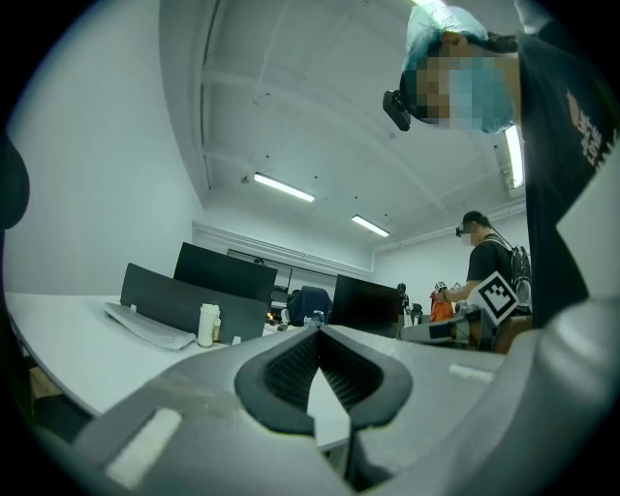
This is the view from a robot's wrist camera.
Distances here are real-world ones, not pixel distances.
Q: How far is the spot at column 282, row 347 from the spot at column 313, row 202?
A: About 3.69 m
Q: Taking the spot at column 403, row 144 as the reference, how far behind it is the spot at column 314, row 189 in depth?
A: About 1.37 m
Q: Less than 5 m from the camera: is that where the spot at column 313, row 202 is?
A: Yes
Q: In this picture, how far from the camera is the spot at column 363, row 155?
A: About 2.21 m
